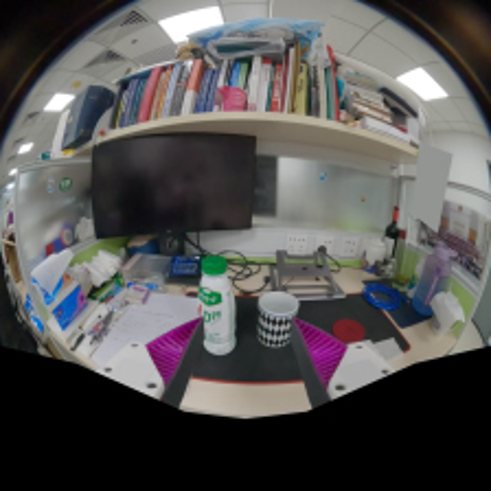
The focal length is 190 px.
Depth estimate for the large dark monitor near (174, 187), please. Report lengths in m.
0.545 meters
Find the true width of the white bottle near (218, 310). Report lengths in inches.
1.9 inches
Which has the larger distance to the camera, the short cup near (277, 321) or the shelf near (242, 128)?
the shelf
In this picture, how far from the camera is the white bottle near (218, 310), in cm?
28.5 centimeters
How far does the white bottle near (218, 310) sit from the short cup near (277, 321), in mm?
116 millimeters
